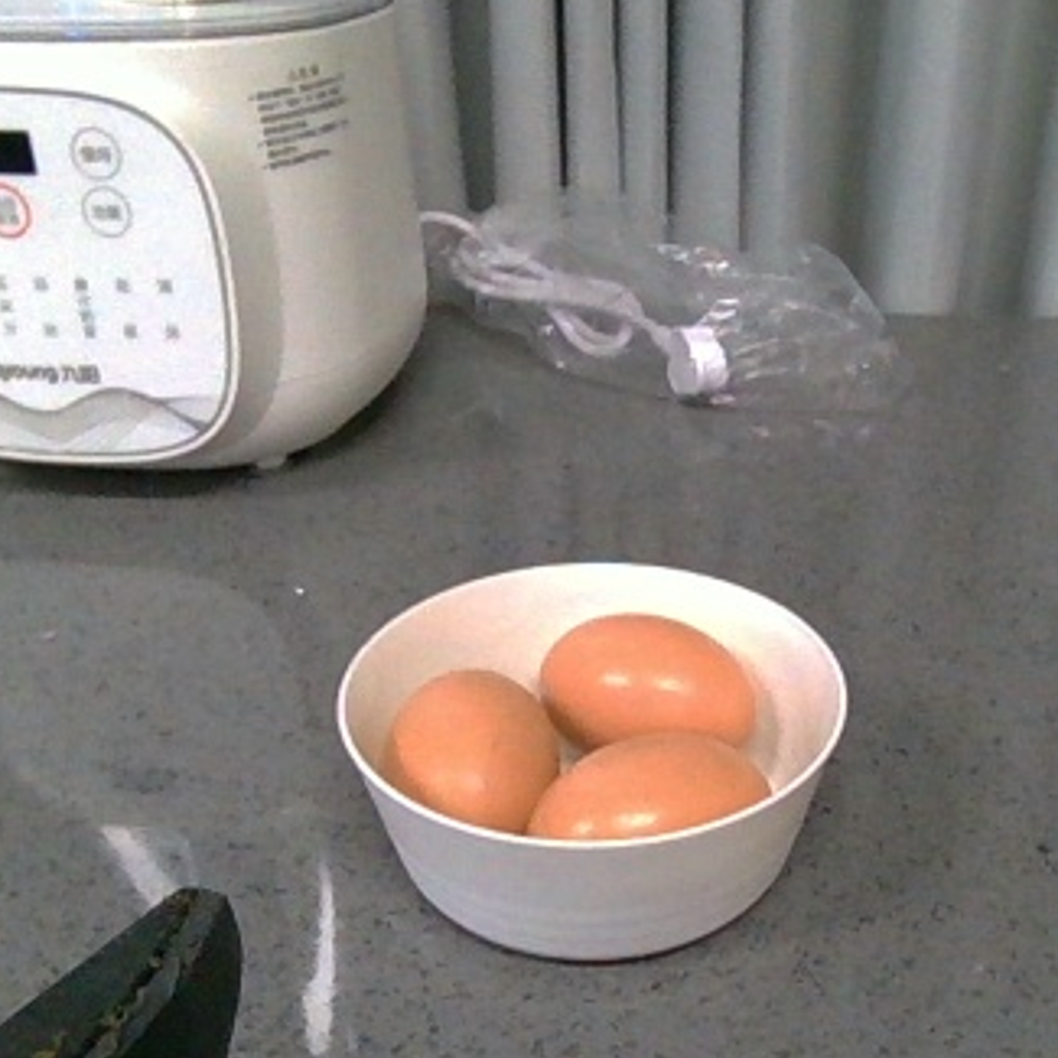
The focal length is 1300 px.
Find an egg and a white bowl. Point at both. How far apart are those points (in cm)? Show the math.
Egg: pixel (655, 782), depth ≈ 27.7 cm
White bowl: pixel (542, 896), depth ≈ 27.1 cm
Offset in the image plane ≈ 3.3 cm
Depth offset = 27.7 − 27.1 = 0.6 cm
Distance = √(offset in the image plane² + depth offset²) = √(3.3² + 0.6²) = 3.4 cm
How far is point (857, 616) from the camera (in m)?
0.425
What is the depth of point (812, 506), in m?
0.502
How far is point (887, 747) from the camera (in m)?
0.361
